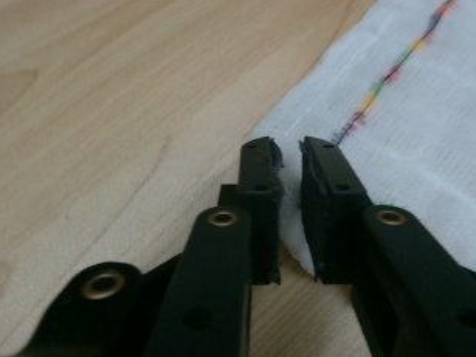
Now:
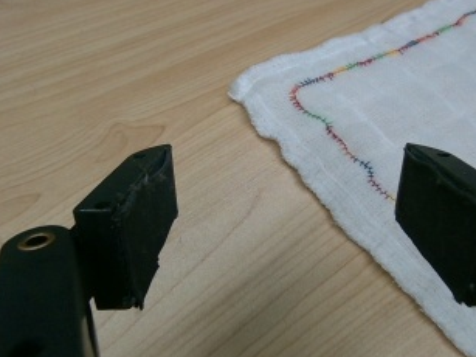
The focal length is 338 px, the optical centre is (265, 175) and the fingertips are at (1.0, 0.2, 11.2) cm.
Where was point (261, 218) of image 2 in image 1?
[172, 171]
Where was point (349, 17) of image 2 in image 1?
out of view
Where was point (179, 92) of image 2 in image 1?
[53, 25]
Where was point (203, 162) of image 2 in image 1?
[92, 111]
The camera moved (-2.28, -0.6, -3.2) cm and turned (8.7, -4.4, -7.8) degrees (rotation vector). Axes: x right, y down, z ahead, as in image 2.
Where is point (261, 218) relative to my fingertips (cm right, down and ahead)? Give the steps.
Same point in image 1: (172, 171)
Lens distortion: small
With the camera's turn undone = (172, 171) rotated by (-8.7, 4.4, 7.8) degrees = (197, 211)
Shift in x = 197 - 261 = -64 px
Pixels from centre = 197 - 265 = -68 px
Depth = (focal length · move right - pixels from centre · move ahead) / shift = (338 · (-2.28) - (-68) · (-3.2)) / (-64) = (-770.64 - 217.6) / (-64) = -988.24 / (-64) = 15.4 cm
Right of the camera = (x - centre x) · depth / focal length = (261 - 265) · 15.4 / 338 = -0.2 cm
Down from the camera = (y - centre y) · depth / focal length = (218 - 175) · 15.4 / 338 = 2.0 cm
Offset = (right, down, depth) - fingertips = (-0.2, 2.0, 15.4) - (1.0, 0.2, 11.2) = (-1.2, 1.8, 4.2) cm
If I closed now, would that point be between the fingertips? no
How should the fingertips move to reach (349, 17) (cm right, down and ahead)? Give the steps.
Same point in image 1: out of view, so can't triangulate
Depth by eye ≈ 24.4 cm
Right of the camera = (x - centre x) · depth / focal length = (349 - 265) · 24.4 / 338 = 6.1 cm
Down from the camera = (y - centre y) · depth / focal length = (17 - 175) · 24.4 / 338 = -11.4 cm
Offset = (right, down, depth) - fingertips = (6.1, -11.4, 24.4) - (1.0, 0.2, 11.2) = (5.1, -11.6, 13.2) cm
If I closed now, would that point be between the fingertips? no
